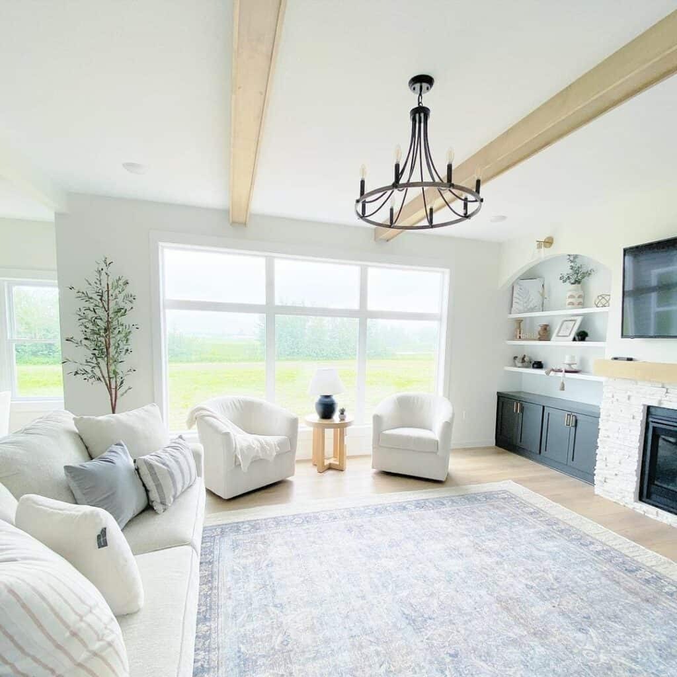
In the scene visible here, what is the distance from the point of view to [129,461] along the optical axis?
183cm

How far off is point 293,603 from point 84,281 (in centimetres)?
314

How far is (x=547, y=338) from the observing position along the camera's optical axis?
4234mm

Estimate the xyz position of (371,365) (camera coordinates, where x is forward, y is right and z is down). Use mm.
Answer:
(4301, 412, 338)

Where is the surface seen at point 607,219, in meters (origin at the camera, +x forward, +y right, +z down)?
(3.15, 2.43, -1.07)

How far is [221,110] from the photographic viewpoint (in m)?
1.89

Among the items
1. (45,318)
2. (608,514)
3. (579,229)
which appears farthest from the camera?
(45,318)

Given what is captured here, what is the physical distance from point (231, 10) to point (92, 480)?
6.61 ft

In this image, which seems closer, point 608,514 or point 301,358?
point 608,514

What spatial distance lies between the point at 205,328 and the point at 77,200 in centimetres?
157

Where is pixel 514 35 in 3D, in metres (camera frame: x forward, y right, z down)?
(1.38, 0.70, -1.20)

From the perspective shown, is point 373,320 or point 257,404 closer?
point 257,404

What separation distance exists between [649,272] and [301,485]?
11.2 feet

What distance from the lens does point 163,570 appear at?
1.40 m

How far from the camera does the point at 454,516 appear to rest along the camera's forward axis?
269cm

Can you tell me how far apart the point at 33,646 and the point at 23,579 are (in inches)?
5.3

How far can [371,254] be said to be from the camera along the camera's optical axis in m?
4.02

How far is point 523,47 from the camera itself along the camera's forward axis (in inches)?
56.7

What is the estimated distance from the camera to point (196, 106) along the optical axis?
6.11 feet

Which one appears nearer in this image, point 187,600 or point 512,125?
point 187,600

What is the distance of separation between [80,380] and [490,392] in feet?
15.1

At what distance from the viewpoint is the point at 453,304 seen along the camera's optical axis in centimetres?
434

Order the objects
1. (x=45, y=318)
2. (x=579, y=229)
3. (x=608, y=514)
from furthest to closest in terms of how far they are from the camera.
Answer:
1. (x=45, y=318)
2. (x=579, y=229)
3. (x=608, y=514)
